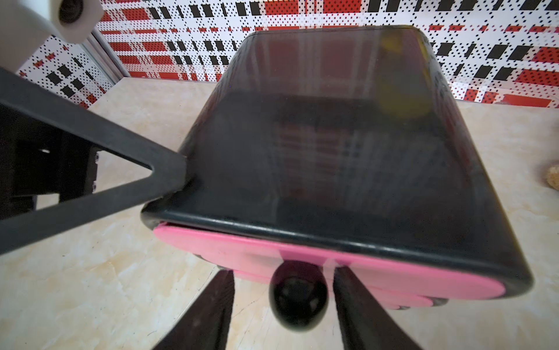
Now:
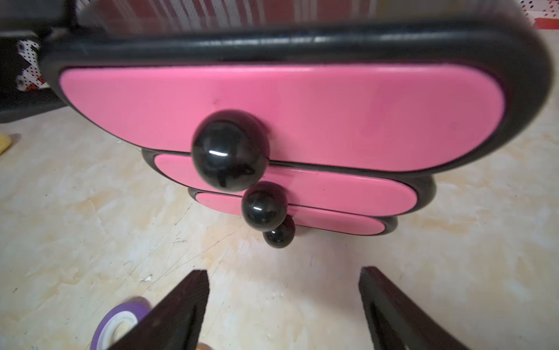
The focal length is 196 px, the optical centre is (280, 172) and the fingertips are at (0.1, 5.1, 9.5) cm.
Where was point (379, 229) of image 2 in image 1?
[398, 308]
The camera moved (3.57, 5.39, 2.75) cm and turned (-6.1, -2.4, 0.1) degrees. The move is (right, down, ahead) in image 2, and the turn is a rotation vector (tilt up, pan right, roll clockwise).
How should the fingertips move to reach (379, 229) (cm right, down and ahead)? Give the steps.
In image 1: (398, 308)
Lens distortion: small, but non-square pixels can throw off triangulation
Depth ~ 16.2 cm
Right of the camera ~ 8.2 cm
Down from the camera ~ 4.4 cm
From the fingertips = (right, down, depth) - fingertips = (8.2, 4.4, 16.2) - (0.1, 5.1, 9.5) = (8.1, -0.7, 6.7) cm
Between the fingers? no
